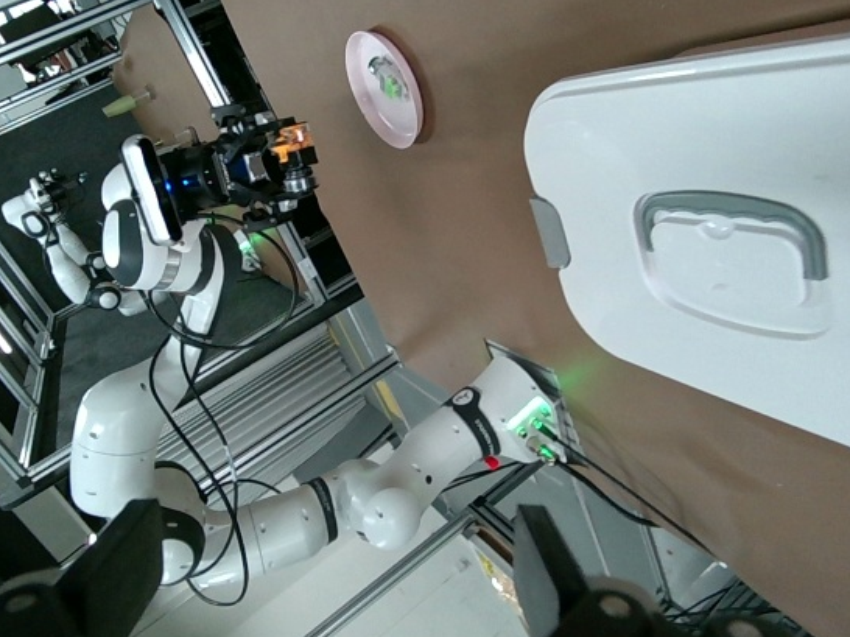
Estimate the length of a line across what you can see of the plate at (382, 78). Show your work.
Actual size ≈ 18.2 cm
Opposite edges: (362, 31), (408, 147)
Size in the image = √((408 − 362)² + (147 − 31)²) = 125 px
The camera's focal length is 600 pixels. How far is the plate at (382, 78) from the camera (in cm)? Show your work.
Depth = focal length × actual size ÷ size in the image = 600 × 18.2 ÷ 125 = 87.4 cm
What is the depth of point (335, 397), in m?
1.70
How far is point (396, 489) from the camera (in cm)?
94.4
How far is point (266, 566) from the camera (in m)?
0.90
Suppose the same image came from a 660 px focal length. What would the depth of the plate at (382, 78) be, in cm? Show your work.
Depth = focal length × actual size ÷ size in the image = 660 × 18.2 ÷ 125 = 96.1 cm
